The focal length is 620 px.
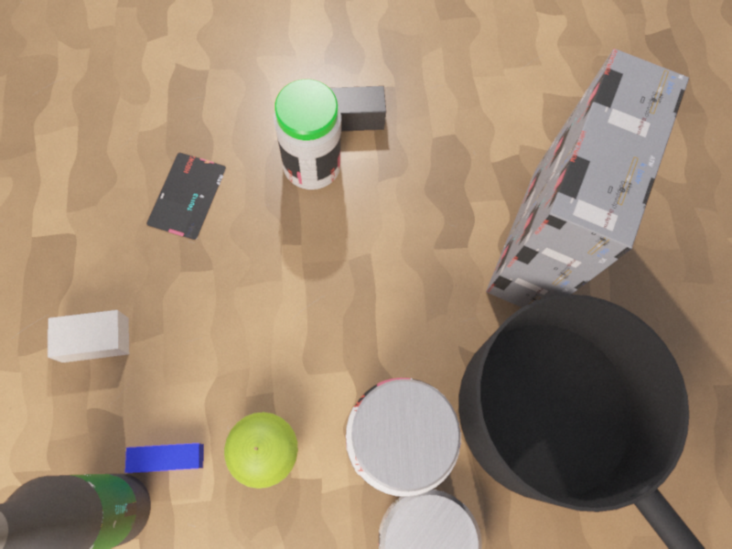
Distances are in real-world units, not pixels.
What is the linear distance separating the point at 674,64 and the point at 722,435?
0.406 m

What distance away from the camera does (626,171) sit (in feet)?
1.427

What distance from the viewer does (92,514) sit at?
1.370 ft

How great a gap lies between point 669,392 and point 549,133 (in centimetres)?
29.9

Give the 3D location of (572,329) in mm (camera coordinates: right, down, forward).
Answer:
(198, 53, 596)

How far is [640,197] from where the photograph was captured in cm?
43.0

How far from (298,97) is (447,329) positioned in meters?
0.257

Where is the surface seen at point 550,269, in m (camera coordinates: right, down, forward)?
(0.150, -0.004, 0.503)

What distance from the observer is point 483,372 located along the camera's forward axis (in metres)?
0.586

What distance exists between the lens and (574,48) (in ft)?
2.305

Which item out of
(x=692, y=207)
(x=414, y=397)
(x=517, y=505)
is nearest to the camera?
(x=414, y=397)

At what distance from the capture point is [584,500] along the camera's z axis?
1.695 ft

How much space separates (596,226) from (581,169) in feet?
0.141

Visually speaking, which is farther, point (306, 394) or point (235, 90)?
point (235, 90)

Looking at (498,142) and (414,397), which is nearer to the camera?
(414,397)

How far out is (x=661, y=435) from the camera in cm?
51.9

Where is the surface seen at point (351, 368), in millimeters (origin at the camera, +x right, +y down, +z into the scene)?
(-13, 89, 586)

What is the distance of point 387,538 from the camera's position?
0.511 meters

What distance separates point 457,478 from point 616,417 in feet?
0.525

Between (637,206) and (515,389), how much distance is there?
224 millimetres

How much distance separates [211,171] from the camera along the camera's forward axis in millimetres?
640

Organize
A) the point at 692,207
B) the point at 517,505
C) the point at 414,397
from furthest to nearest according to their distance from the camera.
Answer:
1. the point at 692,207
2. the point at 517,505
3. the point at 414,397
